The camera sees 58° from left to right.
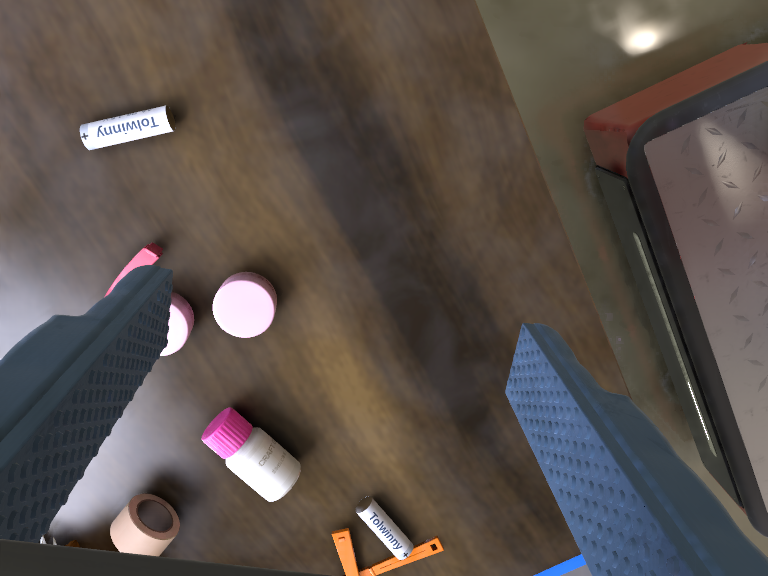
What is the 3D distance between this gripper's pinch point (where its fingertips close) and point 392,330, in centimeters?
23.3

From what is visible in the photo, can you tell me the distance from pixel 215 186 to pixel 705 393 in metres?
0.59

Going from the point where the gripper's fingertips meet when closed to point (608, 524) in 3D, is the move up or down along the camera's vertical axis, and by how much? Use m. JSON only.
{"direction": "down", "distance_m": 0.032}

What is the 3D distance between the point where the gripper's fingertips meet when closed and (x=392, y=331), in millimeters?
233

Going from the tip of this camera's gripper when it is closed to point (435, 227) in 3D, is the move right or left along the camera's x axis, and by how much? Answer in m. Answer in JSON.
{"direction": "right", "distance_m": 0.042}

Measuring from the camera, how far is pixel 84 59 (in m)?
0.38

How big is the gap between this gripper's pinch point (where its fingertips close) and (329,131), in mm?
219

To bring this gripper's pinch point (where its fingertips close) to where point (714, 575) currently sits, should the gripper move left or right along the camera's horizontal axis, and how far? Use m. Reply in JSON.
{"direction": "right", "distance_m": 0.062}

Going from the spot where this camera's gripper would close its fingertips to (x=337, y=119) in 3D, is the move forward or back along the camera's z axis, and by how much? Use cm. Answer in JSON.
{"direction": "forward", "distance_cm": 19.0}

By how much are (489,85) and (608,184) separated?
40.1 centimetres

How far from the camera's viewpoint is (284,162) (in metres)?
0.40

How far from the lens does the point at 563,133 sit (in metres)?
0.84

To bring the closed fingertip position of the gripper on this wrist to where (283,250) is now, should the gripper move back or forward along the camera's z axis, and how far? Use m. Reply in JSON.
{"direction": "forward", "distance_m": 0.212}

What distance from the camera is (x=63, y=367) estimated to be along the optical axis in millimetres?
131

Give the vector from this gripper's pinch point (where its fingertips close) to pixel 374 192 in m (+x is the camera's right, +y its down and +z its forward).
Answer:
(0.006, -0.070, 0.204)

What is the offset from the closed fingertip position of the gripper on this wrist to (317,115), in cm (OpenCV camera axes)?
(-2.7, -11.2, 18.9)

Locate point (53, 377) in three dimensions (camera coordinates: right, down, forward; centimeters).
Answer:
(-6.0, 1.6, 12.7)

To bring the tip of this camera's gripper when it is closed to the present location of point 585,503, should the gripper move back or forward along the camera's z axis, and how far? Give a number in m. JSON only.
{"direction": "back", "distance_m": 0.062}

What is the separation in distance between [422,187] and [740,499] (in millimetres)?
646

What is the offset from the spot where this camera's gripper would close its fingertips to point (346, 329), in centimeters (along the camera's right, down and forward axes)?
(-1.2, 1.3, 23.0)
